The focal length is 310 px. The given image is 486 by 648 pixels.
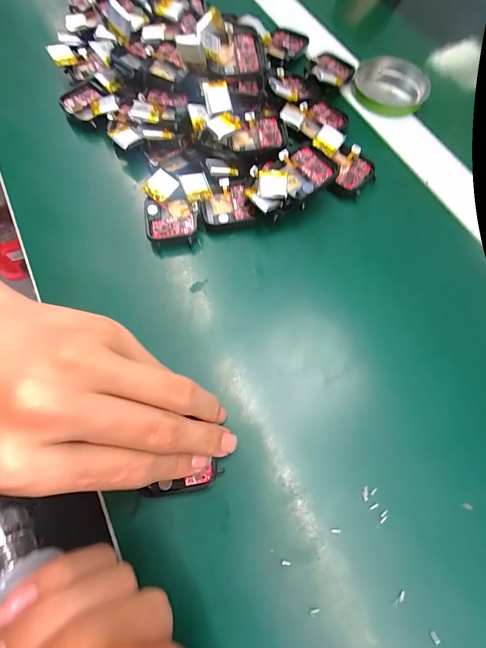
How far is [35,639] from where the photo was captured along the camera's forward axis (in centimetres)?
10.2

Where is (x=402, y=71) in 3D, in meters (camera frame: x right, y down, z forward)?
(0.147, -0.232, 0.287)

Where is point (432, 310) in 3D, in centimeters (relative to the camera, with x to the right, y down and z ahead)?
(33.5, -2.3, 55.3)

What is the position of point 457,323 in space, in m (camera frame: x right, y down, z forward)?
(0.374, -0.001, 0.545)

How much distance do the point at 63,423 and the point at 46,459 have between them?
1.3 cm

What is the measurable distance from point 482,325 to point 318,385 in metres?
0.30

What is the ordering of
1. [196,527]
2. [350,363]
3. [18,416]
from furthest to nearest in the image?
[350,363] > [196,527] > [18,416]

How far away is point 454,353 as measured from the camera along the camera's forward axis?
21.68 inches

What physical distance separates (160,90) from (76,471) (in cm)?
27.1

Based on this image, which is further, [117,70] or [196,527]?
[117,70]

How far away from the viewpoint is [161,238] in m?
0.22

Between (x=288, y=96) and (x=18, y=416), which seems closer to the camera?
(x=18, y=416)

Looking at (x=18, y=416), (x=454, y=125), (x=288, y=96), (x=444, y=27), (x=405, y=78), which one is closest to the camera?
(x=18, y=416)

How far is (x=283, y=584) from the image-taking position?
15.7 cm

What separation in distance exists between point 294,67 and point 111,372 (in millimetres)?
325

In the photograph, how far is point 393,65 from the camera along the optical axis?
0.934ft

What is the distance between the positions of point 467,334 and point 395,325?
114 mm

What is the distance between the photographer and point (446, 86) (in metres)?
1.52

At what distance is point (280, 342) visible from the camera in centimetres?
62.7

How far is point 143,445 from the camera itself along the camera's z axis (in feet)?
0.41

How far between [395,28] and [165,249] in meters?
1.46

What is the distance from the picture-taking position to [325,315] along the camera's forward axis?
0.60 m

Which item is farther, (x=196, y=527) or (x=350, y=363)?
(x=350, y=363)
